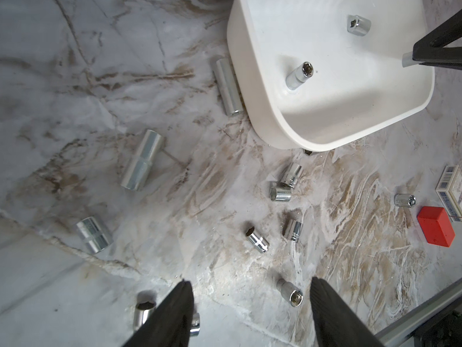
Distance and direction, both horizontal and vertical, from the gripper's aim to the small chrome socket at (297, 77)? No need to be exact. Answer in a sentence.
To center the small chrome socket at (297, 77) on the tool axis, the gripper moves 5 cm to the right and 8 cm up.
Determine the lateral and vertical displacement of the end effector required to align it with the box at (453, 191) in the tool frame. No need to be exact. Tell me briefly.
You'd move 36 cm to the right and 9 cm down.
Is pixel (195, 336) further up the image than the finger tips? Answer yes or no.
No.
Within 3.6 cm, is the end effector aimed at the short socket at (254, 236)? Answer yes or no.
no
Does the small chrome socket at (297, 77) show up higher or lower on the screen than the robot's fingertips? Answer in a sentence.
The small chrome socket at (297, 77) is higher in the photo.
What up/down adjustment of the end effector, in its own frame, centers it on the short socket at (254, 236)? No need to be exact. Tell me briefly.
Move the gripper 5 cm down.
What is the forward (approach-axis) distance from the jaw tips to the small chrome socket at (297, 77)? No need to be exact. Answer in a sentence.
Ignoring sideways offset, the small chrome socket at (297, 77) is ahead of the fingertips along the approach axis by 17 cm.
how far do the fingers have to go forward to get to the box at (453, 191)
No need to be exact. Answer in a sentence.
The approach-axis offset between the TCP and the box at (453, 191) is 24 cm.
